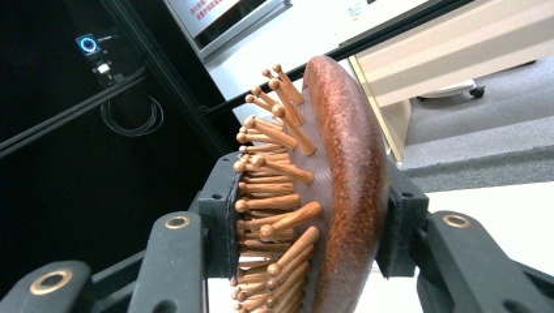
distance camera to the spot at x=146, y=31 (inches): 50.4
distance camera to the spot at x=472, y=243 (inches): 2.5
distance camera to the spot at x=541, y=184 (inches): 11.9
